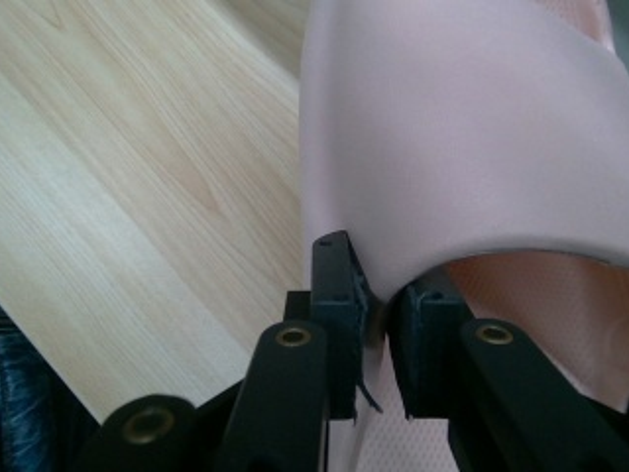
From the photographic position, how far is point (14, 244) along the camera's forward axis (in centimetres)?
24.1

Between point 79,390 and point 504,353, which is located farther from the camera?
point 79,390

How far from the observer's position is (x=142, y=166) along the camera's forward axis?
24.4cm

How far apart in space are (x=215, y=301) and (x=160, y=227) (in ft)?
0.17

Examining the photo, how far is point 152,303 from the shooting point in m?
0.24

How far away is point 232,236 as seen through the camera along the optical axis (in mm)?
239

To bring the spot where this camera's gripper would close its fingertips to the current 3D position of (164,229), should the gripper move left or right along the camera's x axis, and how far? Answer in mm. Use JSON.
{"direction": "left", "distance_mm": 97}

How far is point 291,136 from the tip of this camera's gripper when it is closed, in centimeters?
14.9

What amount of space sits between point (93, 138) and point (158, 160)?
0.04 m

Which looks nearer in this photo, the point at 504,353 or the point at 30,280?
the point at 504,353

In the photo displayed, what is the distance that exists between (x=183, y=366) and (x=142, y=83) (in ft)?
0.53

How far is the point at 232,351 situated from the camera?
232 millimetres

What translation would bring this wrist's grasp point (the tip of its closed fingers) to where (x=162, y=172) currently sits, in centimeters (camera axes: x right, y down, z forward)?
(-9.9, -4.2, 13.2)

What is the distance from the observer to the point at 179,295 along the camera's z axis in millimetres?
236

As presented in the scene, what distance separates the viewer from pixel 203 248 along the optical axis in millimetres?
239

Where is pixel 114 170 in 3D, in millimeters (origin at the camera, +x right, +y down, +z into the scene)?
(-112, -37, 245)

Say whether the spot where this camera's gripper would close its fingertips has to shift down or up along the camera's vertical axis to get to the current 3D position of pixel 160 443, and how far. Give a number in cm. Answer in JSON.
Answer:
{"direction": "down", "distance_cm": 1.8}

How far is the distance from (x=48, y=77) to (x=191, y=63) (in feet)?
0.27

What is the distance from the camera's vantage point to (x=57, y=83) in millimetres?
251

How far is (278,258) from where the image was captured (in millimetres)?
237

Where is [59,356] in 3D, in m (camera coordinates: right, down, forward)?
(-0.137, 0.065, 0.234)

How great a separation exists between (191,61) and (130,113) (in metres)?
0.05

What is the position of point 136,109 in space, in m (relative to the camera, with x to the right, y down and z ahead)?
(-0.102, -0.073, 0.248)

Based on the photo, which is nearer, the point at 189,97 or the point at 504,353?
the point at 504,353

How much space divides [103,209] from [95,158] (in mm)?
30
